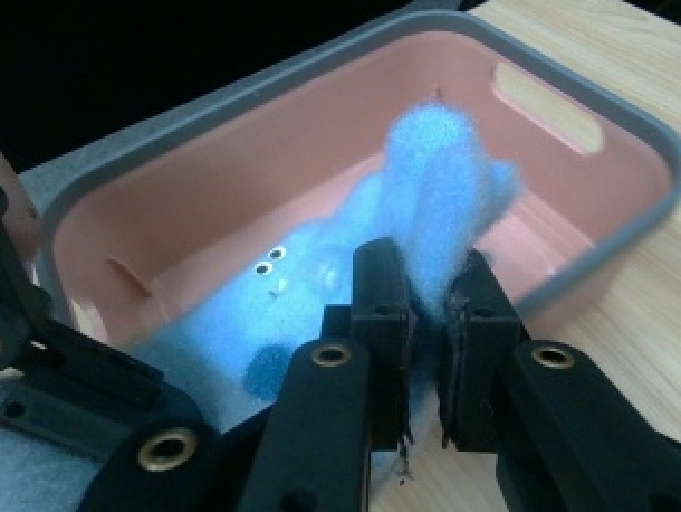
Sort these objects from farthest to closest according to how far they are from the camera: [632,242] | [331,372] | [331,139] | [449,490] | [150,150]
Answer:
[331,139] > [150,150] > [449,490] > [632,242] > [331,372]

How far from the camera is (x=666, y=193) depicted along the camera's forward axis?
0.20 m

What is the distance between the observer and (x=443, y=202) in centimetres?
8.5

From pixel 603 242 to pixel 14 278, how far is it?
0.600ft

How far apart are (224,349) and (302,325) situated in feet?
0.06

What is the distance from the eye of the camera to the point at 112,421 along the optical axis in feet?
0.29

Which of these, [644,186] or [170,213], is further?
[170,213]

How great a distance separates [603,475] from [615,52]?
43.4 centimetres

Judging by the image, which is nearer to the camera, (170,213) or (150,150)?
(150,150)

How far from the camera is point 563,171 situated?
0.892ft

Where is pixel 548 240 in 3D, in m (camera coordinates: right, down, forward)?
(0.125, -0.009, 0.286)

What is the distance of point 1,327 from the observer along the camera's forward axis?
0.08 m

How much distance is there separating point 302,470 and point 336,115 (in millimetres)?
284

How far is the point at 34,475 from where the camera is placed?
84mm

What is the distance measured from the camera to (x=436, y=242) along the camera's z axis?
8.7 centimetres

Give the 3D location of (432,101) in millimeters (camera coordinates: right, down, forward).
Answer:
(64, -107, 336)

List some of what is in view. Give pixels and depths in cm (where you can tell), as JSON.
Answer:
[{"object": "tray", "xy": [608, 115], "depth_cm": 22.8}, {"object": "glove", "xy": [440, 159]}]

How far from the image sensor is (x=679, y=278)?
0.851 ft
